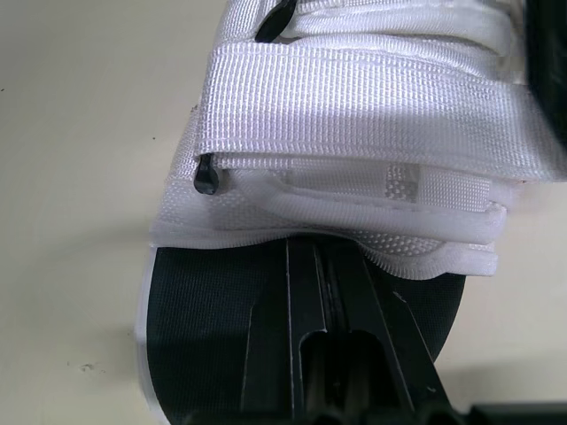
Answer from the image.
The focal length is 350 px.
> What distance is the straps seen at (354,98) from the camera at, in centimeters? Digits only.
7.0
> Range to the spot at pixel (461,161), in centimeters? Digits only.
7.2
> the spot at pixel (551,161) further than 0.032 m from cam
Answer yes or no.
yes
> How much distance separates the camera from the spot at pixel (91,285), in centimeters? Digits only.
9.8
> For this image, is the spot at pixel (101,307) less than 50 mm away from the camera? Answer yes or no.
no
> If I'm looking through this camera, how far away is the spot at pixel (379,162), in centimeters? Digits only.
7.4
